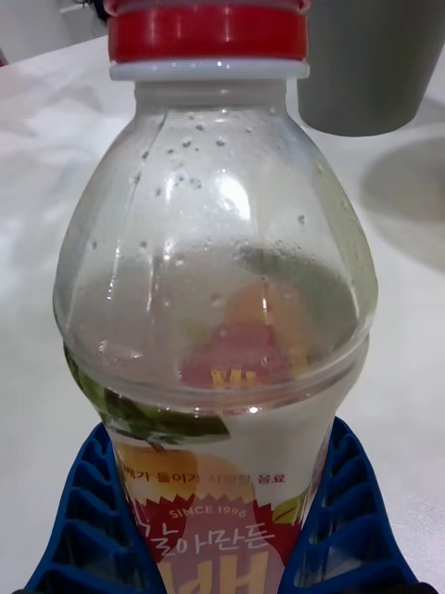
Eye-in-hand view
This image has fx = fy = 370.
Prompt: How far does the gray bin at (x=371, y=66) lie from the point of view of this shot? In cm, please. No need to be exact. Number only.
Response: 38

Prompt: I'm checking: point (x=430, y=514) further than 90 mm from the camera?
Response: Yes.

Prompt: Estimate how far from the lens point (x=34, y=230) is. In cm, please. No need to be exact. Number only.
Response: 42

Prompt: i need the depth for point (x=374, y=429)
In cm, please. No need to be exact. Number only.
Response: 24

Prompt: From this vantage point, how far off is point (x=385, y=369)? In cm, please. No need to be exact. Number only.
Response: 27

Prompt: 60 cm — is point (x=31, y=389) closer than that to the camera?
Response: Yes.

